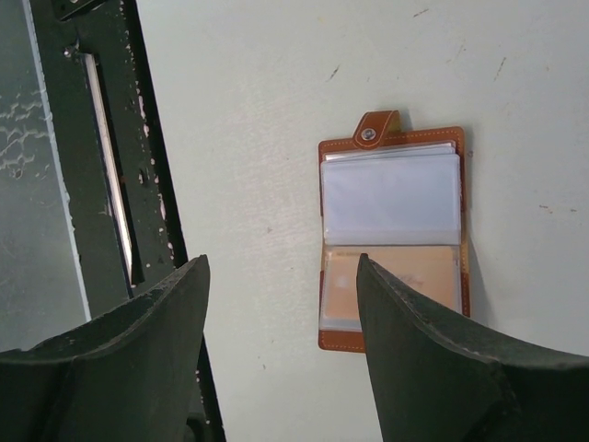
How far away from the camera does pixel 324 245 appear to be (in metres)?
0.312

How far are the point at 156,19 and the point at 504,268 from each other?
0.358m

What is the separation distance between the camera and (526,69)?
0.845 ft

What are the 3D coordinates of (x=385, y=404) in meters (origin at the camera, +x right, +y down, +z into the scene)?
(0.025, 0.050, 0.109)

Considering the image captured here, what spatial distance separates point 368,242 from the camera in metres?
0.295

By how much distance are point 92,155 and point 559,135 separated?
39.7cm

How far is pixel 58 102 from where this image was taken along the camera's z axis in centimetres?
40.5

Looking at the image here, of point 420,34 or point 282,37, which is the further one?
point 282,37

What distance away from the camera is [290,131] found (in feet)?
1.051

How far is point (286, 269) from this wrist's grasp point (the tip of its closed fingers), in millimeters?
181

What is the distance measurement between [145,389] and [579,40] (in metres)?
0.303

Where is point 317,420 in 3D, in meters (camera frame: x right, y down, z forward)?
(0.019, 0.165, 0.327)

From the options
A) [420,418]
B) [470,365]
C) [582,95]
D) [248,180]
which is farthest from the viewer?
[248,180]

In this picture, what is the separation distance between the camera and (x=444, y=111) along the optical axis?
0.909 feet

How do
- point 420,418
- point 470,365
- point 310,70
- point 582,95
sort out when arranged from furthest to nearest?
point 310,70, point 582,95, point 420,418, point 470,365

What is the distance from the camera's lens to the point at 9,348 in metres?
0.464

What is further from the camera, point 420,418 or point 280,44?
point 280,44

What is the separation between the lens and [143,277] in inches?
15.09

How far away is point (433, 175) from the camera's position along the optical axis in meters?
0.272

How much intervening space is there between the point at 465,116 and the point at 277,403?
272mm

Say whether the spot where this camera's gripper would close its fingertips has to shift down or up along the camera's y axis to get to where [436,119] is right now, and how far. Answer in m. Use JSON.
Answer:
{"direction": "up", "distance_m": 0.088}

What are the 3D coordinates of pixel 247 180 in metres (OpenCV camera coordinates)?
(-0.041, -0.034, 0.337)

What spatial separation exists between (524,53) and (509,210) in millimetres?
102

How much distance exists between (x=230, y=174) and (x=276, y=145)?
50 millimetres

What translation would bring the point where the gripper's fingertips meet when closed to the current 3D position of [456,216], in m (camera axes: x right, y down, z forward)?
(0.113, -0.020, 0.119)

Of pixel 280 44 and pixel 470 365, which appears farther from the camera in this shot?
pixel 280 44

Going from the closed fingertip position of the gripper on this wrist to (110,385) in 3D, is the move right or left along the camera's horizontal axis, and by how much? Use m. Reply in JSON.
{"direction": "left", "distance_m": 0.026}
